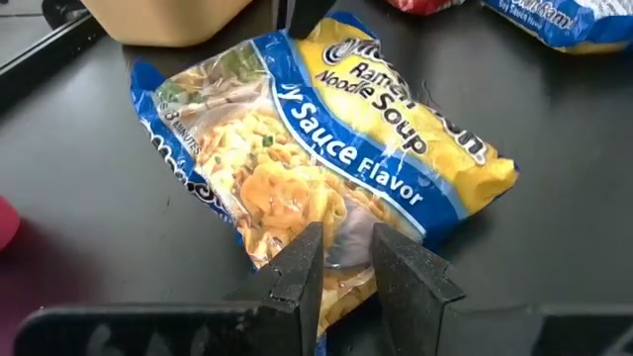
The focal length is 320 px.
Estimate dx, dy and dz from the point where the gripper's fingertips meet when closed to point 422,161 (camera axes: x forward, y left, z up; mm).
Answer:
(1, -26, 26)

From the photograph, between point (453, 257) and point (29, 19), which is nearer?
point (453, 257)

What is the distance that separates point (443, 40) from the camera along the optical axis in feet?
0.774

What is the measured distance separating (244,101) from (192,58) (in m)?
0.172

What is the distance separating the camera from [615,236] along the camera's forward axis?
124mm

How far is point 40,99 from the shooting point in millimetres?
259

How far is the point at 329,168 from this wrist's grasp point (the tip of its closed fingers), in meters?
0.024

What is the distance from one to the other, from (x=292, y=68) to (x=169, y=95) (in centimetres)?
5.3

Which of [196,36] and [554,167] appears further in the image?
[196,36]

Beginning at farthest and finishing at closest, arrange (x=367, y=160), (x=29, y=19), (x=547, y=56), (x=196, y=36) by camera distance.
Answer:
1. (x=29, y=19)
2. (x=196, y=36)
3. (x=547, y=56)
4. (x=367, y=160)

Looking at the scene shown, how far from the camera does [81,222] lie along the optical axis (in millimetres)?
165

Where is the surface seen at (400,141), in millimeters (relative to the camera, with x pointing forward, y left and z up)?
(114, -29, 14)

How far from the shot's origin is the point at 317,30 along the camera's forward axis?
6.22 inches

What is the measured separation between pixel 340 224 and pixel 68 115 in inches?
9.56

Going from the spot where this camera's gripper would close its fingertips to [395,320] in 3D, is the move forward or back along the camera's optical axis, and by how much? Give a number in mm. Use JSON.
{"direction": "back", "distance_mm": 26}

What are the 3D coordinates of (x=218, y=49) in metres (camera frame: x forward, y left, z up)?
(0.274, 0.087, 0.112)

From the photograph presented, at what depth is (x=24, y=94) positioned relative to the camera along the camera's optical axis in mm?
269

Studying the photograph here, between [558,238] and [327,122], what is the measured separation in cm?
10.3

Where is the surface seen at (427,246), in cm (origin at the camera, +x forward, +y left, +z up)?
(11.4, -3.9, -2.3)

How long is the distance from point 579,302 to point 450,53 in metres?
0.172

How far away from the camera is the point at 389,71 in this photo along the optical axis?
0.137m

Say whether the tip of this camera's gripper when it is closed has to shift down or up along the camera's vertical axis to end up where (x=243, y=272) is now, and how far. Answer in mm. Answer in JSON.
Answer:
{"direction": "down", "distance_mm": 20}

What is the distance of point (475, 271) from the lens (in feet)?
0.401

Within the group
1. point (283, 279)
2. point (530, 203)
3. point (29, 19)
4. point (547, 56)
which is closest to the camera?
point (283, 279)

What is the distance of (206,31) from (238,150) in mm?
220

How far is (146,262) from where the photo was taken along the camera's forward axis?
0.144 m

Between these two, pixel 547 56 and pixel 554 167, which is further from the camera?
pixel 547 56
